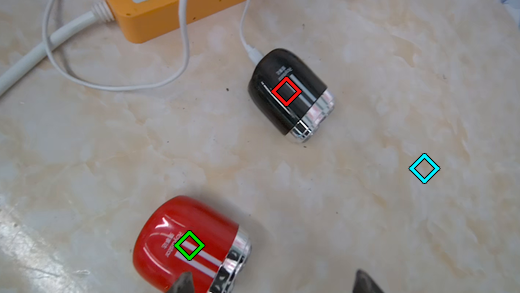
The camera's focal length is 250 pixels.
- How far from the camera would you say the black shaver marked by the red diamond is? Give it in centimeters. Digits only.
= 19.5
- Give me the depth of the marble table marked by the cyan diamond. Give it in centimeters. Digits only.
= 26.5
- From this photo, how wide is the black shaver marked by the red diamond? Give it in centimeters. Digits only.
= 6.7
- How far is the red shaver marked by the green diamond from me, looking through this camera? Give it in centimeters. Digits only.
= 15.4
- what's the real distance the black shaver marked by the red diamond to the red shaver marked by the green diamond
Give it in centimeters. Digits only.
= 12.5
